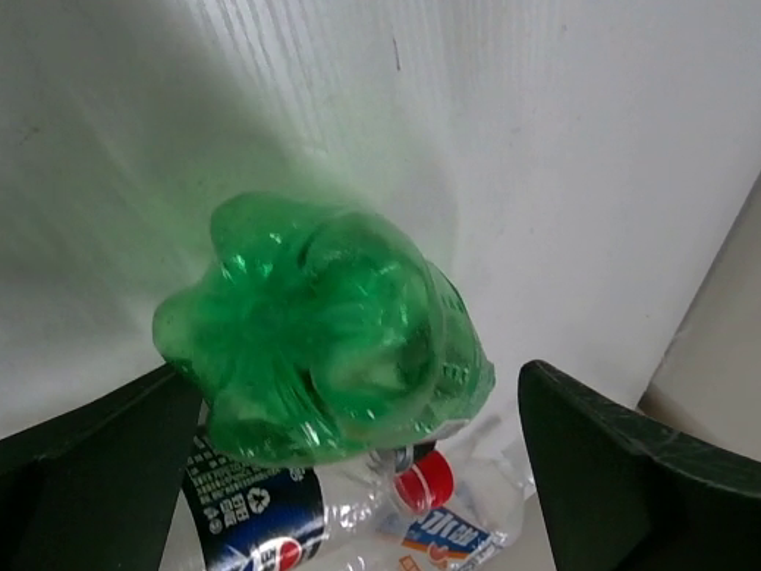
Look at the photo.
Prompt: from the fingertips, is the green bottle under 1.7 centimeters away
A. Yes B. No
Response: B.

